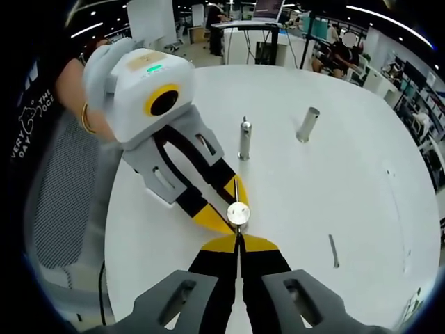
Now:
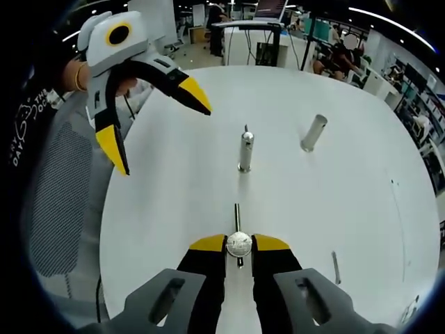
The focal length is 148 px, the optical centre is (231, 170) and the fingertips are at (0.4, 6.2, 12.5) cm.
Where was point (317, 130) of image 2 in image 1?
[311, 121]
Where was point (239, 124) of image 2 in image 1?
[238, 117]
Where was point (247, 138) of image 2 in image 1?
[246, 126]
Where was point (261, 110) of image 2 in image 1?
[259, 105]
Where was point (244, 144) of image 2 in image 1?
[243, 132]
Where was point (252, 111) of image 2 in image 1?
[251, 106]
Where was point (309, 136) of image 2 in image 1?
[303, 127]
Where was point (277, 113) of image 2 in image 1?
[273, 107]
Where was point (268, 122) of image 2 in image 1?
[265, 115]
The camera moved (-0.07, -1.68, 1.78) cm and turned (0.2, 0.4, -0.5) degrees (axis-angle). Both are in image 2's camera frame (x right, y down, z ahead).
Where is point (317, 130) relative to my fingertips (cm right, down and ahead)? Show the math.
Match in image 1: (311, 121)
Lens distortion: too large to triangulate
Estimated depth ≈ 18.3 cm
Right of the camera ≈ 12.4 cm
Down from the camera ≈ -5.8 cm
From the fingertips = (right, down, depth) − fingertips = (12.4, -5.8, 18.3) − (0.4, 6.2, 12.5) = (12.0, -12.0, 5.8) cm
If I closed now, would that point be between the fingertips? no
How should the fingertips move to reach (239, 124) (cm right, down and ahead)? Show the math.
Match in image 1: (238, 117)
Lens distortion: small
Corrected for the turn = (238, 117) rotated by (-0.2, -0.4, 0.5) degrees = (237, 118)
Disparity in y = 118 − 124 = -6 px, too small to triangulate
Estimated depth ≈ 25.3 cm
Right of the camera ≈ 1.4 cm
Down from the camera ≈ -8.1 cm
From the fingertips = (right, down, depth) − fingertips = (1.4, -8.1, 25.3) − (0.4, 6.2, 12.5) = (1.0, -14.3, 12.8) cm
If I closed now, would that point be between the fingertips? no
